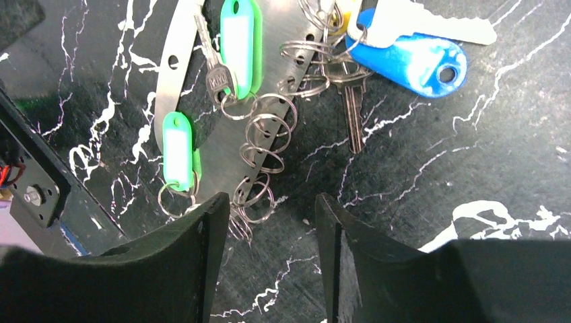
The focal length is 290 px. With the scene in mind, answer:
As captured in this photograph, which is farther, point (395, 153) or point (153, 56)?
point (153, 56)

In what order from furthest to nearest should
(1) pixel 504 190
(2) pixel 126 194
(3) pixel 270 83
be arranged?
1. (2) pixel 126 194
2. (3) pixel 270 83
3. (1) pixel 504 190

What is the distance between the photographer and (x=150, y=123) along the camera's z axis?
18.7cm

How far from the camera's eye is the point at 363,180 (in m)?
0.141

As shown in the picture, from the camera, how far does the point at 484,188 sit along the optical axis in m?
0.121

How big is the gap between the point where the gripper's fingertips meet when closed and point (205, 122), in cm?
6.0

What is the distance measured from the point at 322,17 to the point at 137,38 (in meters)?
0.114

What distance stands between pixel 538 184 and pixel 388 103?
65 millimetres

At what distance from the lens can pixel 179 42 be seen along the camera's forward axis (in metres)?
0.160

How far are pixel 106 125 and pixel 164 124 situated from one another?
0.195ft

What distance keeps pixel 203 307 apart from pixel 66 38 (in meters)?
0.208

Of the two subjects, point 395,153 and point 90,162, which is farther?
point 90,162

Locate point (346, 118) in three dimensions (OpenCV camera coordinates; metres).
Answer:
(0.028, -0.021, 0.134)

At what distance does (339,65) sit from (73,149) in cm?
22.0

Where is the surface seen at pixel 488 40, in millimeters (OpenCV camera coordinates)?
(74, -45, 106)

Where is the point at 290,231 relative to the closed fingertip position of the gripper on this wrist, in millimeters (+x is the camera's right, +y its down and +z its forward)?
(10, 20, 18)

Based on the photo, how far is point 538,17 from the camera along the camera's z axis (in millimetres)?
99

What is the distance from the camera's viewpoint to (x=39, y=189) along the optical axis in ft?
0.856

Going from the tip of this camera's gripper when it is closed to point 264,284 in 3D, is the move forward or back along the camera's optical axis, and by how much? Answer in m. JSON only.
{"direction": "forward", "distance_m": 0.038}

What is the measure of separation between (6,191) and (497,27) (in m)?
0.420

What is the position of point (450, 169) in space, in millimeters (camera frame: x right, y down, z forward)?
(70, 2, 124)

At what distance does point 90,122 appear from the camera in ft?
0.693

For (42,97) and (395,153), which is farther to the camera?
(42,97)

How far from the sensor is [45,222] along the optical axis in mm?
275

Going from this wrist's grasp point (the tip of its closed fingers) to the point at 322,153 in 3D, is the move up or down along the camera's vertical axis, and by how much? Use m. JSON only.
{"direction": "up", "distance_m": 0.023}

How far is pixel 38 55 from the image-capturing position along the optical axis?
0.214 metres

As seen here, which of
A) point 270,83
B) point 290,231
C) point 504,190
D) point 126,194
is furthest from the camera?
point 126,194
